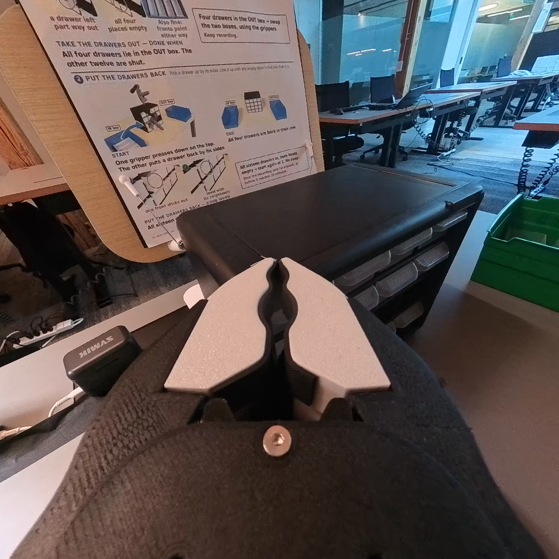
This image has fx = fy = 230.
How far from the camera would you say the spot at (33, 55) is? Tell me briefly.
Around 7.9 inches.
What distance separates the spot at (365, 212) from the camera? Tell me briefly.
The depth is 7.7 inches.
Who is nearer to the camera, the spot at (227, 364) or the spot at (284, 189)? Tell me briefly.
The nearer one is the spot at (227, 364).
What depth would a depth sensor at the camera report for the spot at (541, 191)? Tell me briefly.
92.4 inches, roughly.
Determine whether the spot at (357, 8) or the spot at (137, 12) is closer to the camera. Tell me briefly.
The spot at (137, 12) is in front.
